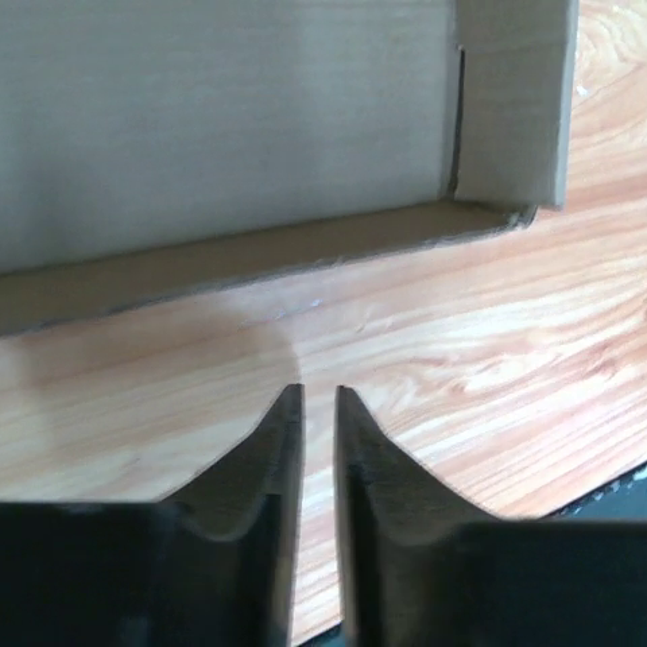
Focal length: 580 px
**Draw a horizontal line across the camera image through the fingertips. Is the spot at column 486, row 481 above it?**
no

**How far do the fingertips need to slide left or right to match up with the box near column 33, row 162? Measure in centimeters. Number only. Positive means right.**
-5.8

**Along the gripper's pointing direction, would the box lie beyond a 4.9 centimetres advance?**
no

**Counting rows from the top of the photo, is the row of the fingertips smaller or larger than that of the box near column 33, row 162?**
larger

